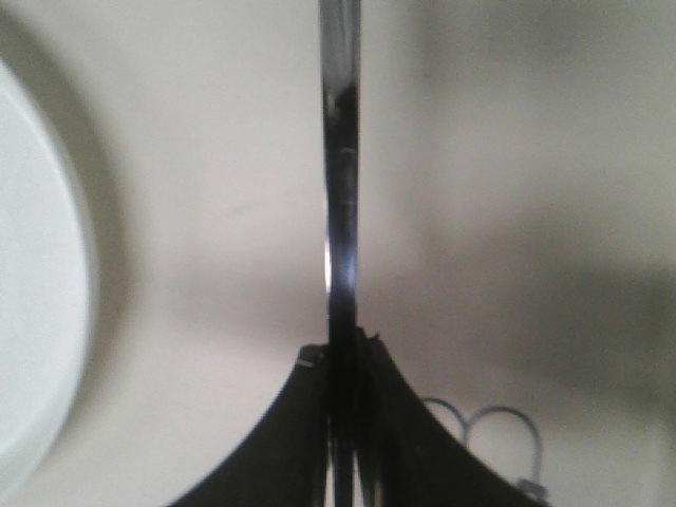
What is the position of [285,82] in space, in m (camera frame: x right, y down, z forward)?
(-0.015, -0.048, 0.158)

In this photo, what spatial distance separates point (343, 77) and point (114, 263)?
0.338 ft

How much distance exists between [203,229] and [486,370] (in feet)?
0.324

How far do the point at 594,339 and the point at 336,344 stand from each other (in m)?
0.090

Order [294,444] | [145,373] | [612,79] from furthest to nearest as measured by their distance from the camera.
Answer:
1. [145,373]
2. [612,79]
3. [294,444]

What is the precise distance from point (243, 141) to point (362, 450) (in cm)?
10.9

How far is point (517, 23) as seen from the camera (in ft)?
0.493

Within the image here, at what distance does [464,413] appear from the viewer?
164 mm

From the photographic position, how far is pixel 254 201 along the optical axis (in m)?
0.163

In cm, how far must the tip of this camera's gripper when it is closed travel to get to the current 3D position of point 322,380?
2.4

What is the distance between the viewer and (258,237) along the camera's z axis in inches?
6.45

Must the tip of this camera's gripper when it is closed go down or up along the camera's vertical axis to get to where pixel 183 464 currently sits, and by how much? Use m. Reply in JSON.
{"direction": "down", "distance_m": 0.042}

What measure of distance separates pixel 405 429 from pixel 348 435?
2.9 cm

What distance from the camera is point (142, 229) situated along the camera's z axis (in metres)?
0.167

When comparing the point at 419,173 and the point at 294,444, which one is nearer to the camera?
the point at 294,444

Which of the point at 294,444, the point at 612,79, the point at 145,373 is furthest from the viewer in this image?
the point at 145,373

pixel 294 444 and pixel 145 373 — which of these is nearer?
pixel 294 444

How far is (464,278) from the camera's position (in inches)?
6.27

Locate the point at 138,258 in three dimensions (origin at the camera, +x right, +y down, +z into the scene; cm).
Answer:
(-6.3, 0.5, 16.8)

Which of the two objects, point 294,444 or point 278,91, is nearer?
point 294,444

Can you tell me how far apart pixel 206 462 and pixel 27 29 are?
0.489 feet

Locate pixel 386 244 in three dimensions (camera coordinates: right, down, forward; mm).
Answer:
(16, 1, 160)

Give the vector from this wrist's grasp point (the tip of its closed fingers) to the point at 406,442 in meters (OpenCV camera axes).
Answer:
(0.007, -0.003, -0.042)

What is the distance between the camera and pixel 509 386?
0.161 metres

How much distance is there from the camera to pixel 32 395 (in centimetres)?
17.3

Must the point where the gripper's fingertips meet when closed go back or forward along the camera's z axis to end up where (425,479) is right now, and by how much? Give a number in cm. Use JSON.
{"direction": "back", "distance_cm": 5.1}

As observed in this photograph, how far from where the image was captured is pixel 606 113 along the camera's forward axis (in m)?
0.150
